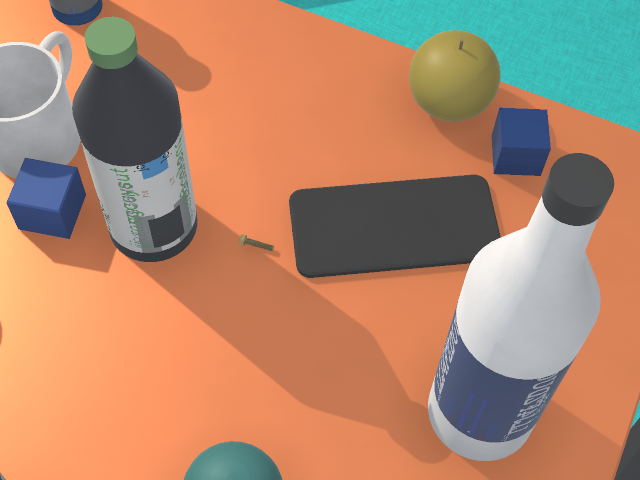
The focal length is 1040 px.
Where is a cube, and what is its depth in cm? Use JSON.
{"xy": [520, 141], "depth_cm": 81.4}
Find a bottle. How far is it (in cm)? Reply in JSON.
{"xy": [134, 146], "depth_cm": 66.5}
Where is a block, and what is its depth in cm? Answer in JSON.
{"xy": [46, 198], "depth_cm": 77.5}
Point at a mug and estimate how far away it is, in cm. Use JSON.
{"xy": [28, 92], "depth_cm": 85.1}
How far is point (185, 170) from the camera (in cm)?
73.5
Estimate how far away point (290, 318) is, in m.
0.776
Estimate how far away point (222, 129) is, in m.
0.861
